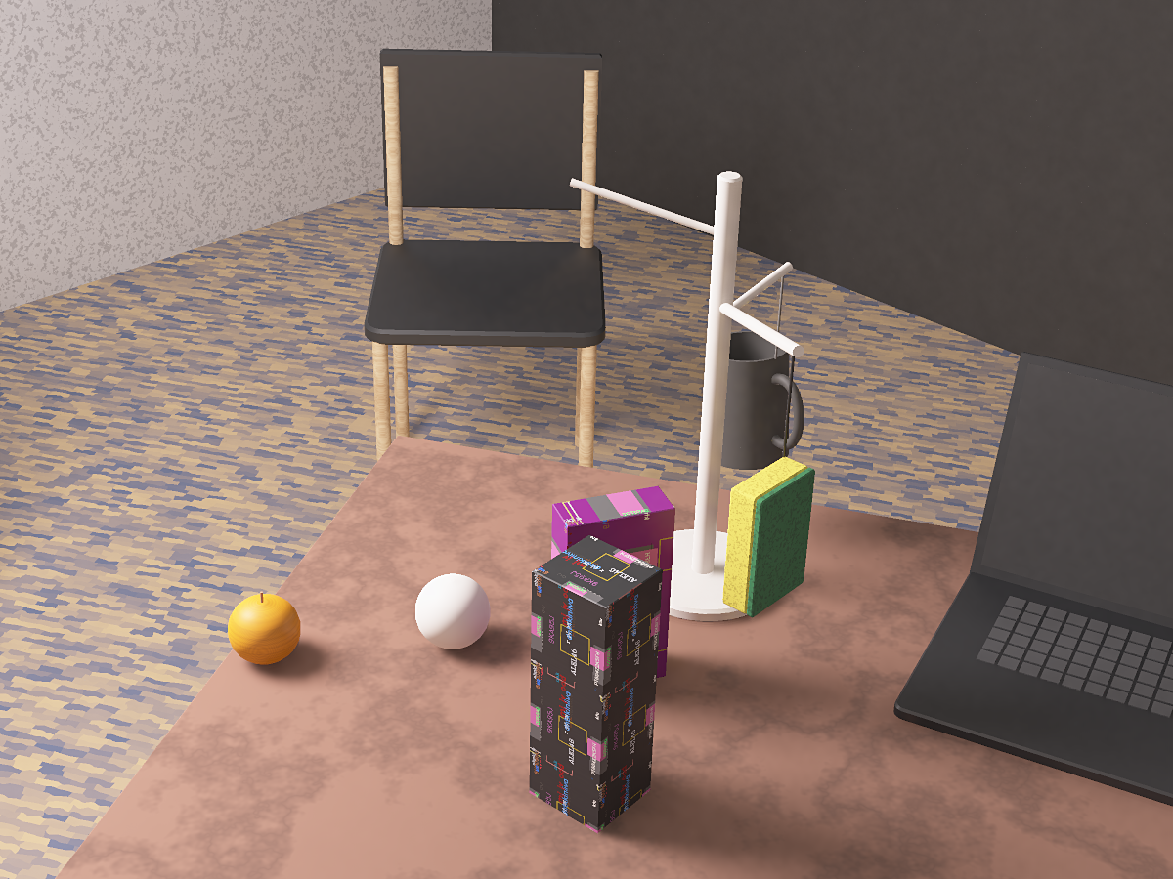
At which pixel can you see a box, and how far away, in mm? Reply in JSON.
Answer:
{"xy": [593, 680], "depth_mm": 1282}

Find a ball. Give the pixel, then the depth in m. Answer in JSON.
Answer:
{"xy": [453, 611], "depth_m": 1.511}

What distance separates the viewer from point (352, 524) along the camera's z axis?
1.724 meters

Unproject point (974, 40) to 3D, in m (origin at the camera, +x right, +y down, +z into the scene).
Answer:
(0.873, -0.900, 3.913)

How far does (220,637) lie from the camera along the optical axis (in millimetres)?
3079

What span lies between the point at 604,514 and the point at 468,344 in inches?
68.48

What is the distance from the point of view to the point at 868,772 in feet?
4.662

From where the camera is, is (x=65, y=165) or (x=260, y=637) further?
(x=65, y=165)

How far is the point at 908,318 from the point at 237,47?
1824mm

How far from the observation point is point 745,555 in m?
1.390

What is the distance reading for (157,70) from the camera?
167.78 inches

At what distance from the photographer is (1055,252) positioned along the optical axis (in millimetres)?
3955

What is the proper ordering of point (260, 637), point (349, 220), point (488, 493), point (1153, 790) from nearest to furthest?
point (1153, 790), point (260, 637), point (488, 493), point (349, 220)

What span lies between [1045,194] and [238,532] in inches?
76.50

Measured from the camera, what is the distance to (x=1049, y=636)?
156.9 centimetres

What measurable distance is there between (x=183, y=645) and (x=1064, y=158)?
7.148ft

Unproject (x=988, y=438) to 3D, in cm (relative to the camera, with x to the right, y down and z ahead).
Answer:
(87.4, -0.3, 377.2)

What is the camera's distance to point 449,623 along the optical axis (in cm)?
151.1

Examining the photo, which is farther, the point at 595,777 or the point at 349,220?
the point at 349,220
